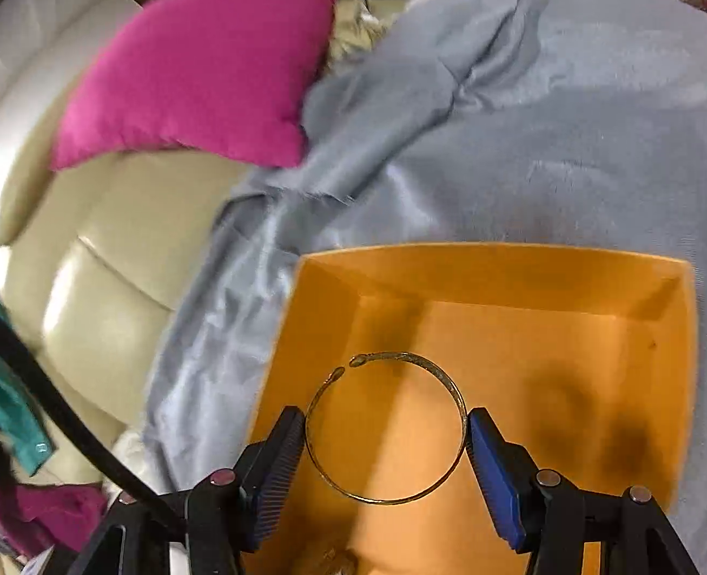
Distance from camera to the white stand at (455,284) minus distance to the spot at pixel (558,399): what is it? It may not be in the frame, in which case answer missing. missing
I'd like to know the distance between the grey cloth at (564,133) and the spot at pixel (571,228). It may not be in the frame, in which case answer missing. 116 millimeters
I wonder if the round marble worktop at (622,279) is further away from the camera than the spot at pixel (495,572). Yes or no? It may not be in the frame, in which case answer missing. missing
